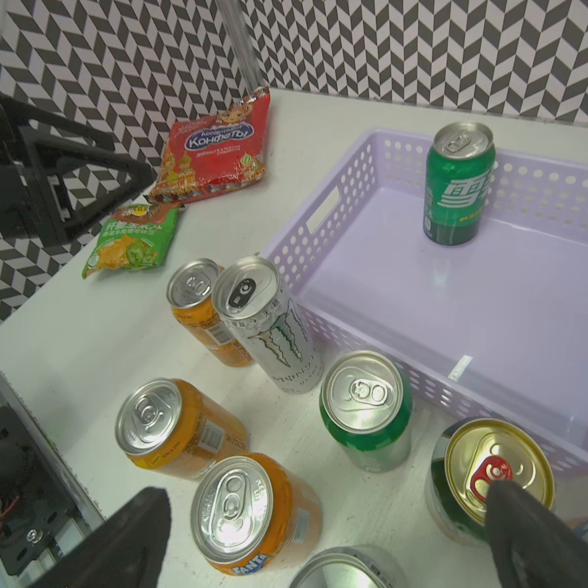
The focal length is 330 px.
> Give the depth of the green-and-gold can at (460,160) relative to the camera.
31 centimetres
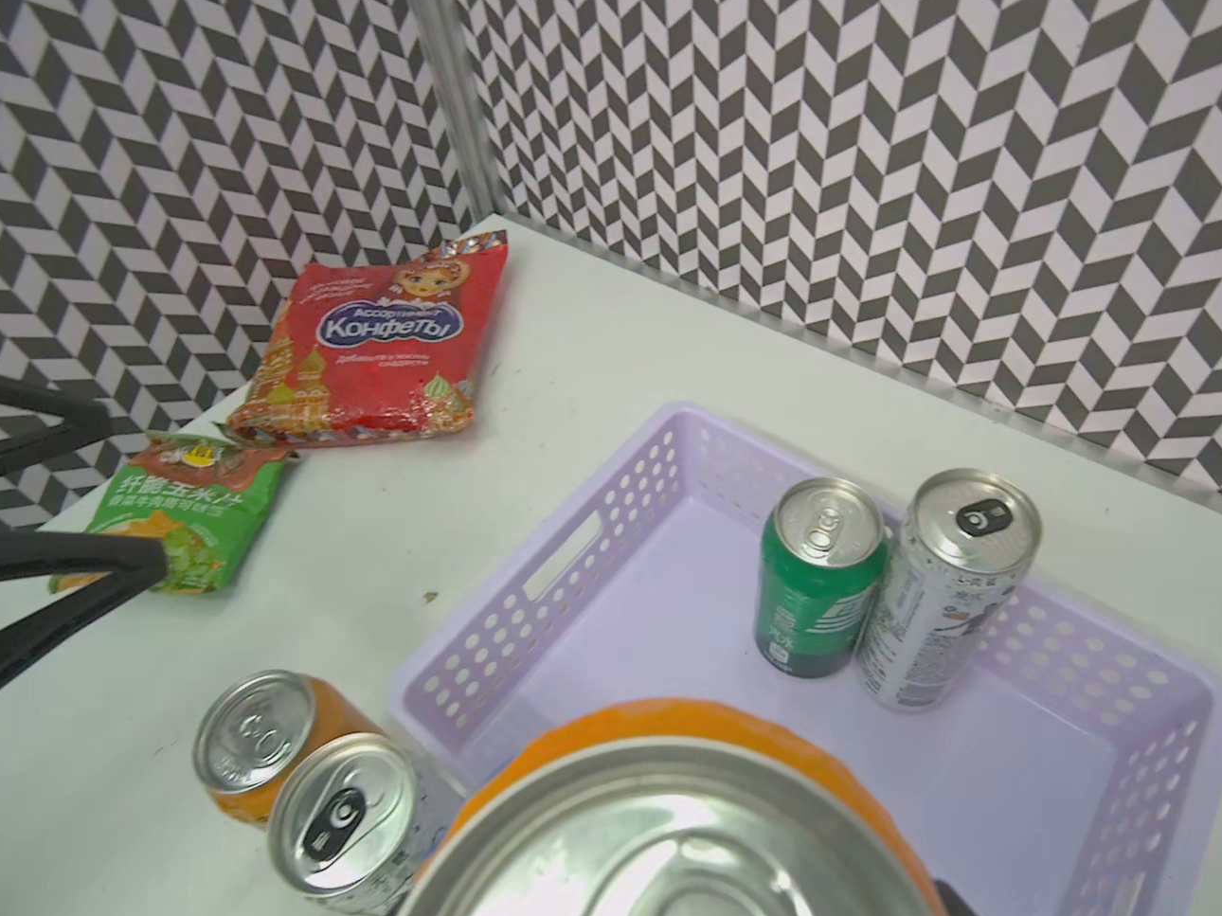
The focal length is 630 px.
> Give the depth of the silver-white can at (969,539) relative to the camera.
27 centimetres
